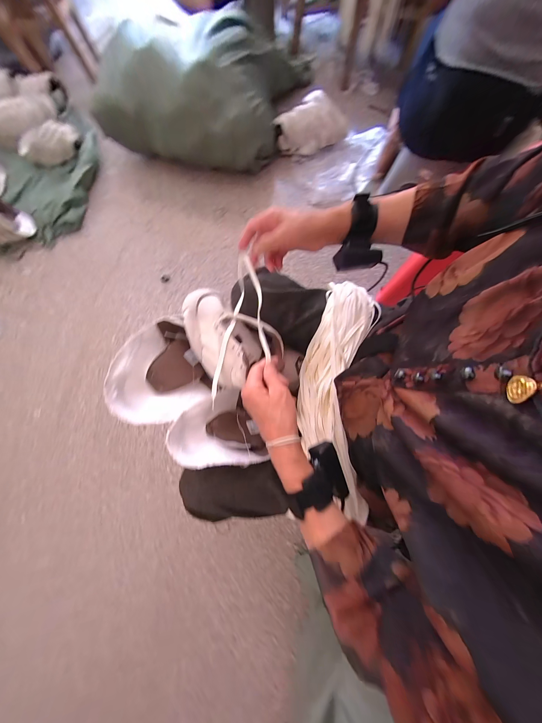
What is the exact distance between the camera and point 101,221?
107.9cm

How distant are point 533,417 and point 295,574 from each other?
85.1 centimetres

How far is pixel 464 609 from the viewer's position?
141mm

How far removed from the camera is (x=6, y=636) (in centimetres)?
68.4

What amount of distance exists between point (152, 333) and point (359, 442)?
1.206 ft

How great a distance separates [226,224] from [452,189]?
3.120ft

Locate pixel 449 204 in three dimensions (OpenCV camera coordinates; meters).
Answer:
(0.234, -0.206, 0.303)

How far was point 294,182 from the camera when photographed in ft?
3.570

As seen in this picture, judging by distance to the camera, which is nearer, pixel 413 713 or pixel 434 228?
pixel 413 713

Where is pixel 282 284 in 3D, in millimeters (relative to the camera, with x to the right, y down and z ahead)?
(21, -148, 447)

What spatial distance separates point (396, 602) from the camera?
20.3cm

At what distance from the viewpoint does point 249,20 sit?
869 mm

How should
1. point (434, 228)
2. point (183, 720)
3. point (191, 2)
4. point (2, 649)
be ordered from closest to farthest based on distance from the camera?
1. point (434, 228)
2. point (183, 720)
3. point (2, 649)
4. point (191, 2)

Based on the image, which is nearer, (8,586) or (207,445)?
(207,445)

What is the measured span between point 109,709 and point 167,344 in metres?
1.036

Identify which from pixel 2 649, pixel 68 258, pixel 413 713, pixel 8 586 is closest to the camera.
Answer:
pixel 413 713

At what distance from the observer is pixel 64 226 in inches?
40.63

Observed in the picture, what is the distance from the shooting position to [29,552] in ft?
2.509

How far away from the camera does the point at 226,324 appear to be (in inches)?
15.72

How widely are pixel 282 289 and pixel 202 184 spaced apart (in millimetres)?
978

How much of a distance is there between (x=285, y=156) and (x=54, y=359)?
4.422 ft

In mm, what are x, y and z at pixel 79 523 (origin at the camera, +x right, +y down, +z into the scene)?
(-644, 544, 775)

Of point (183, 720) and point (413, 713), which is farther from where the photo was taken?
point (183, 720)
